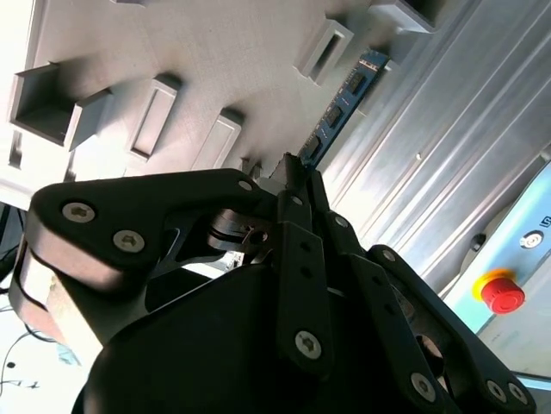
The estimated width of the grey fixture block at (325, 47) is 2.2 cm.
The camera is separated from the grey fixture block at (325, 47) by 20.1 cm.
